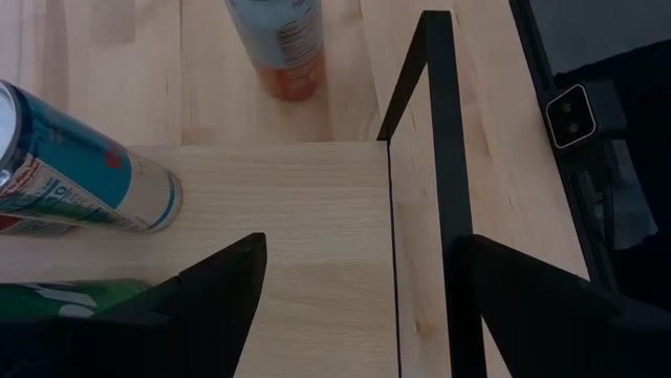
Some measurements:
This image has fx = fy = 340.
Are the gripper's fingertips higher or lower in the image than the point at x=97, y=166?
Lower
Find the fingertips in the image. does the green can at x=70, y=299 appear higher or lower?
Lower
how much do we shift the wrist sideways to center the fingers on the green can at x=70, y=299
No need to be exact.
135 millimeters left
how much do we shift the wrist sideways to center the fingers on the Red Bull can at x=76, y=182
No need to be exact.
134 millimeters left
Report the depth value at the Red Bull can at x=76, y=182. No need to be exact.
Around 158 millimeters
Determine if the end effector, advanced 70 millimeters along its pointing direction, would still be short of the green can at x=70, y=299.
No
